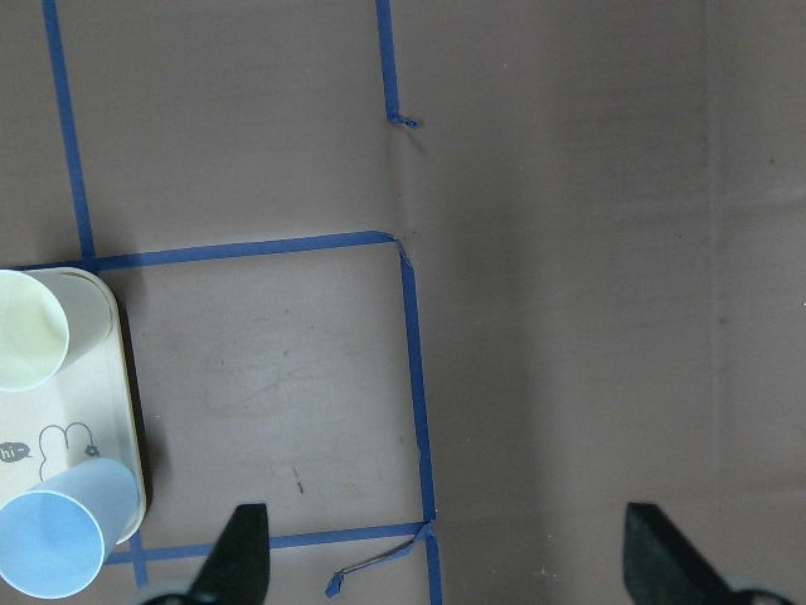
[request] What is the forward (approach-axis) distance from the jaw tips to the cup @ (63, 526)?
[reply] 27cm
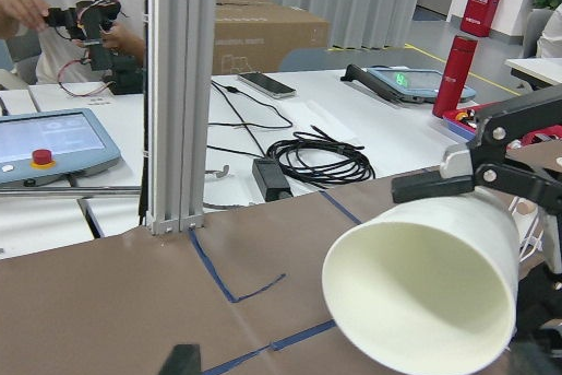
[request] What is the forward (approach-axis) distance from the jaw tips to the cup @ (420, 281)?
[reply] 9cm
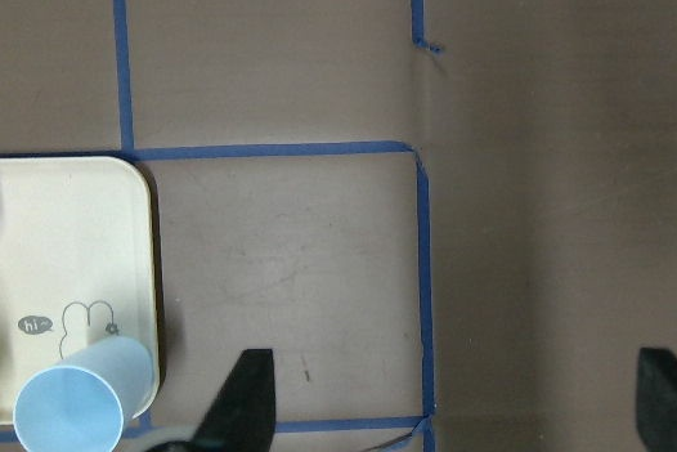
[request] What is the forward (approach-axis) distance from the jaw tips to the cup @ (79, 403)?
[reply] 29cm
